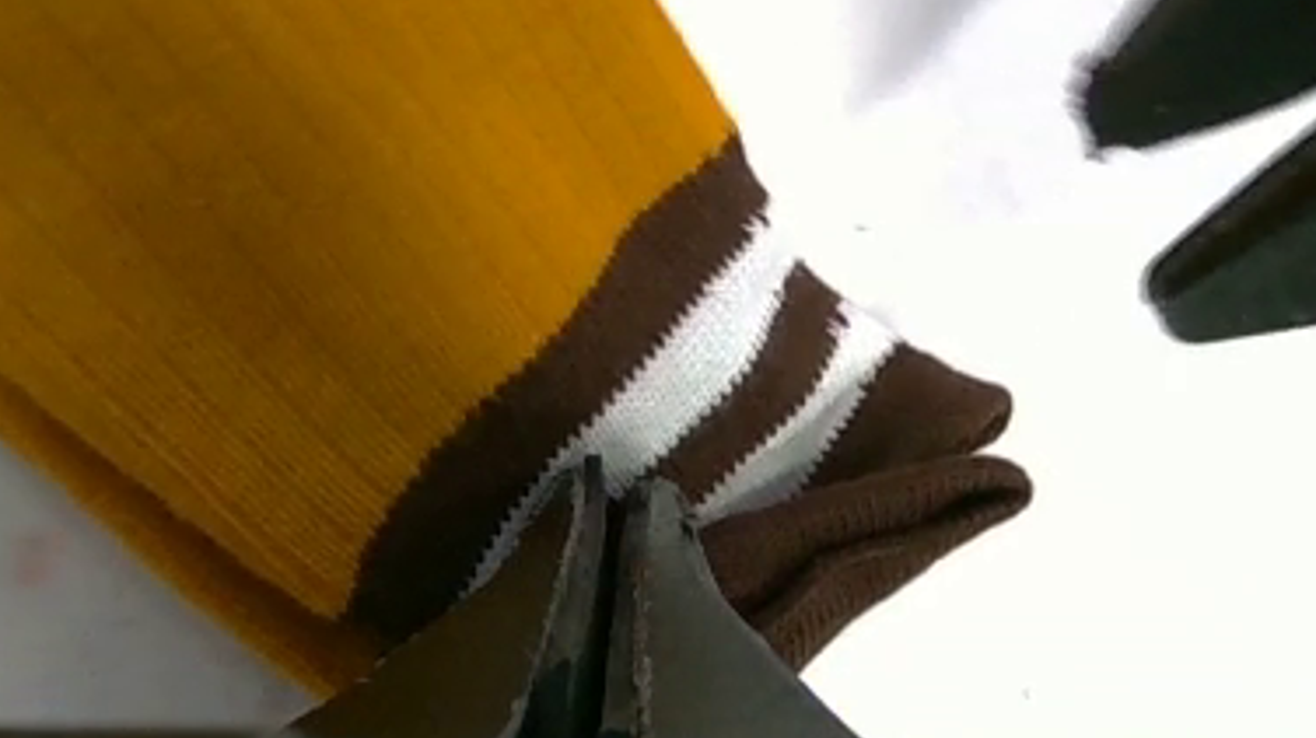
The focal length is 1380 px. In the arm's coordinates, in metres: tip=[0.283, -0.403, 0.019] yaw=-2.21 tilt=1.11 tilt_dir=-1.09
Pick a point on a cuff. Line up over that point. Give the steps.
Cuff: at (771, 400)
Going straight down, the gripper lands at: (593, 504)
Error right in the image ≈ 0.023 m
Error up in the image ≈ 0.012 m
Image right, in the arm's axes = (cos(yaw), sin(yaw)) = (cos(-2.21), sin(-2.21)) = (-0.597, -0.803)
Image up, in the arm's axes = (-sin(yaw), cos(yaw)) = (0.803, -0.597)
Move = error right × image right + error up × image up = 0.023 × (-0.597, -0.803) + 0.012 × (0.803, -0.597) = (-0.004, -0.026) m
Goal = tip + move = (0.283, -0.403) + (-0.004, -0.026) = (0.279, -0.429) m
Length of the move = √((-0.004)² + (-0.026)²) = 0.026 m
Lined up already (within 0.02 m)? 0.026 ≥ 0.02, so no
